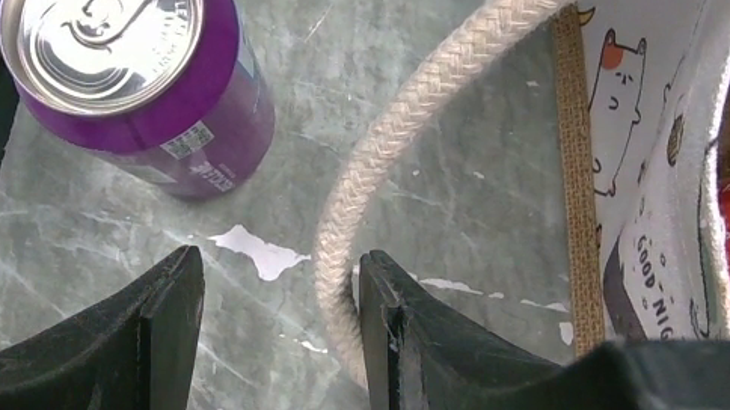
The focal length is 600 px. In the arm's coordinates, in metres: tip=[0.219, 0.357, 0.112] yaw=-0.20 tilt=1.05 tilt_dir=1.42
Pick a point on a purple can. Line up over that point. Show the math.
Purple can: at (128, 56)
Going straight down, the gripper lands at: (312, 268)
Gap right in the image ≈ -0.041 m
Gap up in the image ≈ 0.049 m
Image right, in the arm's axes = (cos(yaw), sin(yaw)) = (cos(-0.20), sin(-0.20)) = (0.980, -0.199)
Image up, in the arm's axes = (-sin(yaw), cos(yaw)) = (0.199, 0.980)
Move = gap right * image right + gap up * image up = -0.041 * (0.980, -0.199) + 0.049 * (0.199, 0.980) = (-0.030, 0.056) m
Goal = tip + move = (0.219, 0.357) + (-0.030, 0.056) = (0.189, 0.413) m
Length of the move = sqrt((-0.030)^2 + 0.056^2) = 0.064 m
Lined up to begin with (within 0.02 m)? 0.064 >= 0.02, so no
